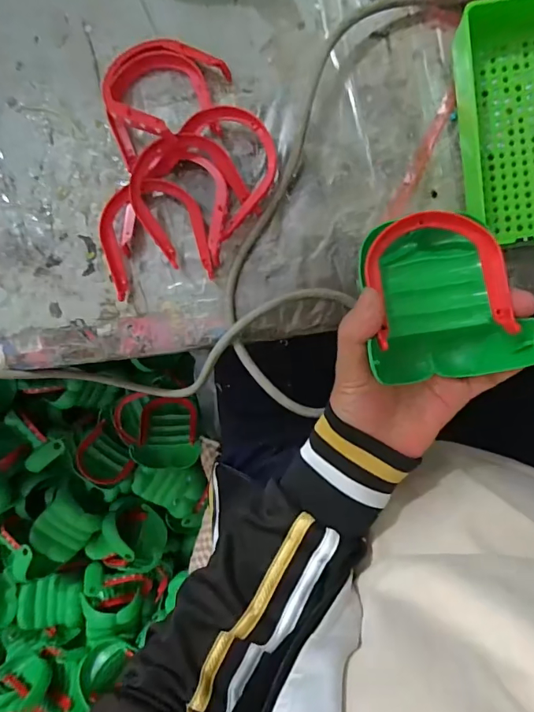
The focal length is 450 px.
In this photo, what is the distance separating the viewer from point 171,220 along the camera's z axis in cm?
32.5

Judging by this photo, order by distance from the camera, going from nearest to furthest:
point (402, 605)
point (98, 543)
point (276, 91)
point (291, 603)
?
point (402, 605) < point (291, 603) < point (276, 91) < point (98, 543)

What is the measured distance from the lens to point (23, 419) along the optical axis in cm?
60.0

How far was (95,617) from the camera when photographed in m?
0.646

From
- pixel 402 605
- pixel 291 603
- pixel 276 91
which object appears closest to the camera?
pixel 402 605

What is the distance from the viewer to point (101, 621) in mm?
645

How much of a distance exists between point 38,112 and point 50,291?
130mm

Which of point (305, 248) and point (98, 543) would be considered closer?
point (305, 248)

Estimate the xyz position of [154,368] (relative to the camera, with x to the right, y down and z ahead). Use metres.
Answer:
(-0.153, 0.018, 0.613)

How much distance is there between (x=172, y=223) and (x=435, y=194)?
185mm

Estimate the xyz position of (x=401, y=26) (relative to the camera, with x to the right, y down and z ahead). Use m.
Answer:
(0.093, -0.228, 0.311)

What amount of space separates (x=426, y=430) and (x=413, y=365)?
0.137 feet

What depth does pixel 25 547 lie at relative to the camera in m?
0.588

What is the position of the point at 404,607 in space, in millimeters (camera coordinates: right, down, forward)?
(69, 126, 224)

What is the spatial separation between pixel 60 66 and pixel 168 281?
17.4 cm

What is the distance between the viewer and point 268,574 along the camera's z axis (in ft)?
0.927

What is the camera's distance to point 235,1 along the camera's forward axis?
32.1cm

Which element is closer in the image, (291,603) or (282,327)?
(291,603)

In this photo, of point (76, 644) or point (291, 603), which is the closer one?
point (291, 603)

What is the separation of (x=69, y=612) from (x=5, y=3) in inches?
28.90

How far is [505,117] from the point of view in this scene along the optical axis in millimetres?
295

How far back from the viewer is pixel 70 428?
2.141ft

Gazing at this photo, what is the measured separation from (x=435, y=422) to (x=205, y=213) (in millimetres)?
208
